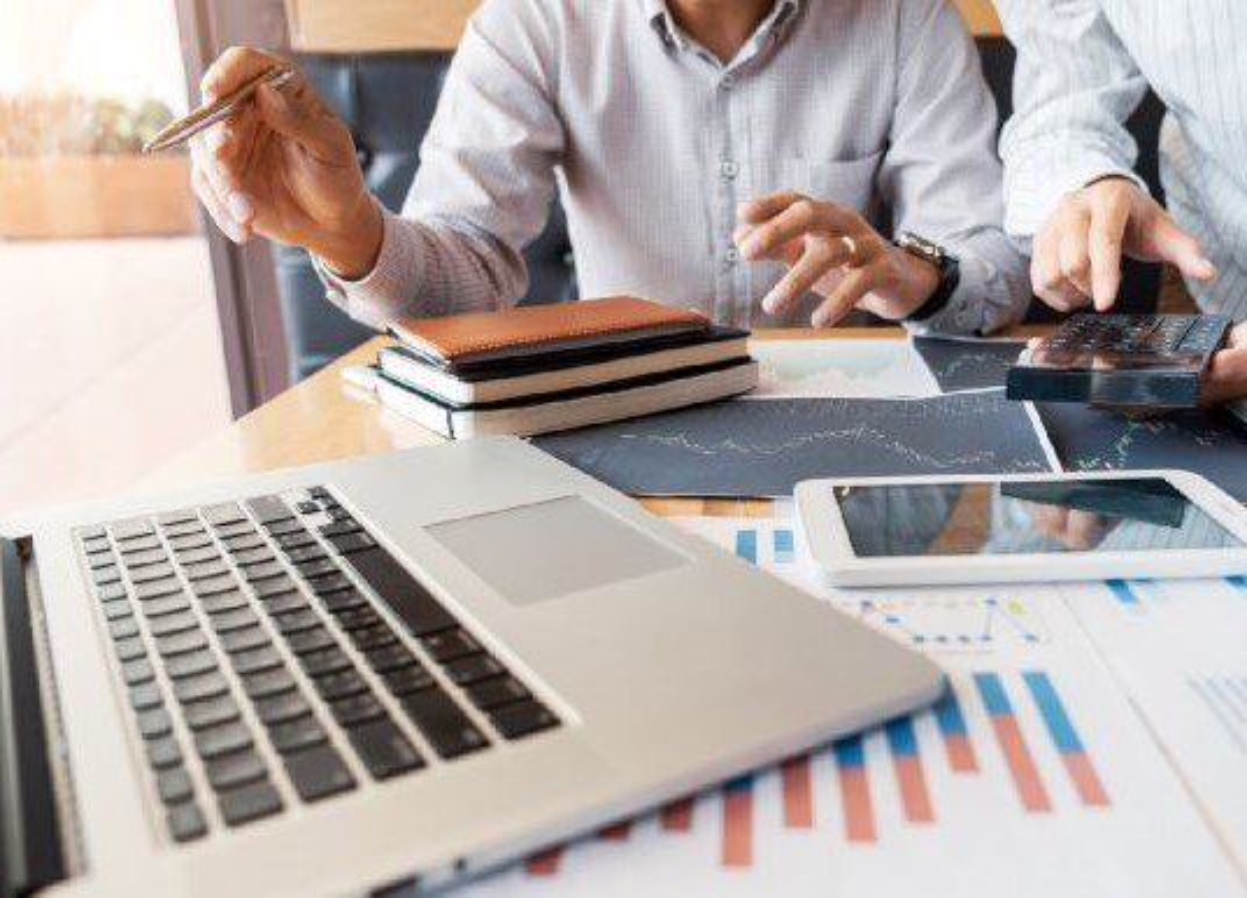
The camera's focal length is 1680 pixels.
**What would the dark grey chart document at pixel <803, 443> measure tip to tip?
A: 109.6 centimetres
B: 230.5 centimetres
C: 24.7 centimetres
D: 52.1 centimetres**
C

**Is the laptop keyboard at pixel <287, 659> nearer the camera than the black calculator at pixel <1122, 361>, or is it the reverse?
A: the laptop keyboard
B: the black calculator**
A

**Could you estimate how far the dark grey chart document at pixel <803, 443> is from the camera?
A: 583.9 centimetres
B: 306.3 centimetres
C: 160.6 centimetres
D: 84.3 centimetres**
D

